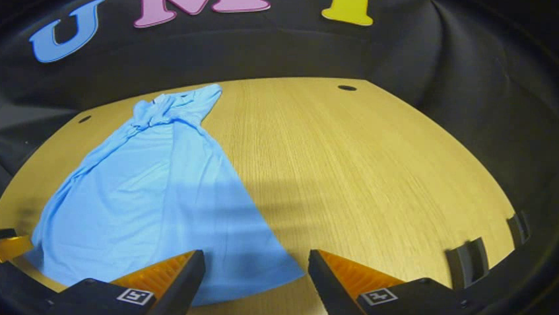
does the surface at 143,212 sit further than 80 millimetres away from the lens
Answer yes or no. yes
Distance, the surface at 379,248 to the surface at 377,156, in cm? 17.2 centimetres
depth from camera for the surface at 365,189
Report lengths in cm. 23.3 centimetres
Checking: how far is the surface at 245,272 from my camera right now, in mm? 148 millimetres
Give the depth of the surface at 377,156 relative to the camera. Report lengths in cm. 29.0 centimetres
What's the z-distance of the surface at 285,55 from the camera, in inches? 23.4 inches
